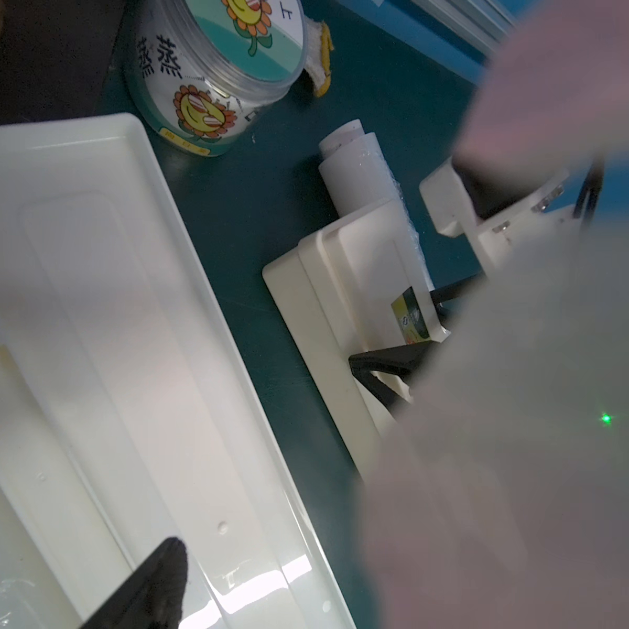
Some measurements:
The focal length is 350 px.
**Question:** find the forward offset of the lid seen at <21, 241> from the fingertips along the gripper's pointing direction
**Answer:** 6.9 cm

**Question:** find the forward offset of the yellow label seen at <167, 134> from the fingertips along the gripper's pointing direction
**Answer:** 19.4 cm

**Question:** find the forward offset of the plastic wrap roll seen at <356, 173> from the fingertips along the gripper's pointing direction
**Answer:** 24.2 cm

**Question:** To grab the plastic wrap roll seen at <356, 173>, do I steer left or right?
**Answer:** right

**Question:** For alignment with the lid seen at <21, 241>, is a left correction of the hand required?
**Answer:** yes

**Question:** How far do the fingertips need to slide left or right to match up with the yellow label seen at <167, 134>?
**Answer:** left: 9.8 cm

